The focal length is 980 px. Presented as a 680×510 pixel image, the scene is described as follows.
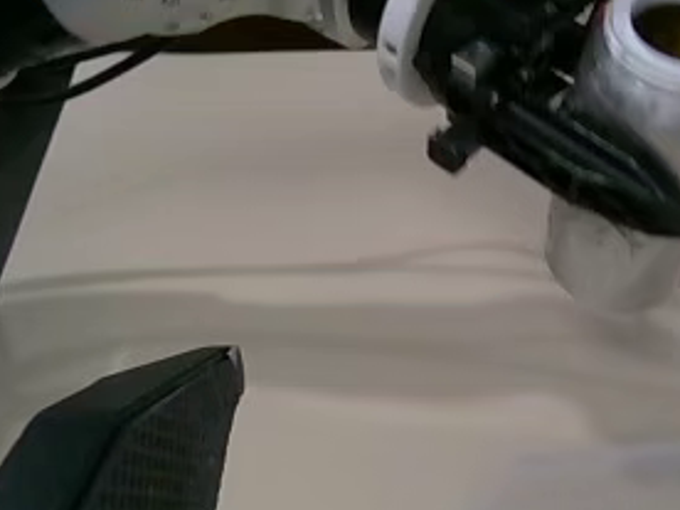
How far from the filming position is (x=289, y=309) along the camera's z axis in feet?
1.489

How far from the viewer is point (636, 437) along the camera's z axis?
36.7 centimetres

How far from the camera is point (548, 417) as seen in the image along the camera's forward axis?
38.1 centimetres

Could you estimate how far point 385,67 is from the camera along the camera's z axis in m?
0.312

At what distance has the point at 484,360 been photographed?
414mm

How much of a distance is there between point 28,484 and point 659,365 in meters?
0.370

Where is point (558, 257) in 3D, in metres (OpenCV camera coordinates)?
(0.078, 0.001, 0.338)

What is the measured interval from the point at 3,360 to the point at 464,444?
0.199 m

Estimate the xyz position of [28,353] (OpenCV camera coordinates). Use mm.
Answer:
(-130, 42, 438)

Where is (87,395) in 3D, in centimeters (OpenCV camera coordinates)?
(-2.0, 1.2, 8.5)

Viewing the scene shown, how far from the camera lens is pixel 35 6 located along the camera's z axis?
341mm

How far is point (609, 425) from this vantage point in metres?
0.375

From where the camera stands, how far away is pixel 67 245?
0.509m

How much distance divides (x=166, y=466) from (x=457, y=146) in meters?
0.236

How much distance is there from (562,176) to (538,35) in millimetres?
42

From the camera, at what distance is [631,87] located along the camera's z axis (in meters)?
0.264
